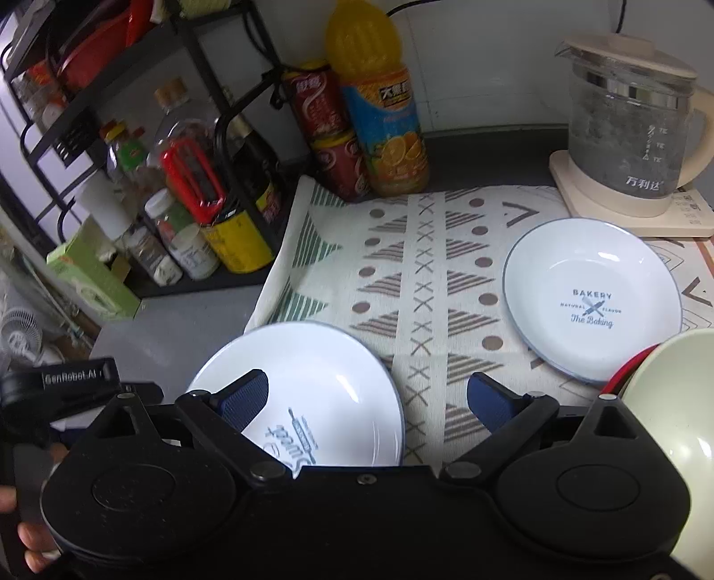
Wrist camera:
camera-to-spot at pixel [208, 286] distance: 39.9 cm
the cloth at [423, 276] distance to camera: 32.0 cm
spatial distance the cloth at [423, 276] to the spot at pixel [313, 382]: 14.4 cm
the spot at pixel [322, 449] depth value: 23.8 cm
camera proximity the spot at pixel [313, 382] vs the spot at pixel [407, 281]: the spot at pixel [313, 382]
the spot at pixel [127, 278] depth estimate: 47.5 cm
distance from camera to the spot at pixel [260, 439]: 25.6 cm
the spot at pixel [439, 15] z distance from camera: 28.6 cm
